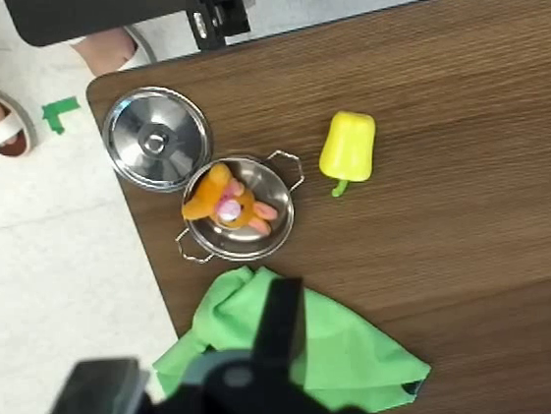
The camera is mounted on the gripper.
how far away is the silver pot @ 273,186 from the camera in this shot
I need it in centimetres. about 67 cm
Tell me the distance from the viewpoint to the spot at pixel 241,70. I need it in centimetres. about 64 cm
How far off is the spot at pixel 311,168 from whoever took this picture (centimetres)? about 67 cm
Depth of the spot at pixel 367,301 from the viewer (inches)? about 28 in
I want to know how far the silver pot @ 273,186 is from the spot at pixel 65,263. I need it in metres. about 1.02 m
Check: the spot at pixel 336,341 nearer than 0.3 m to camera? no
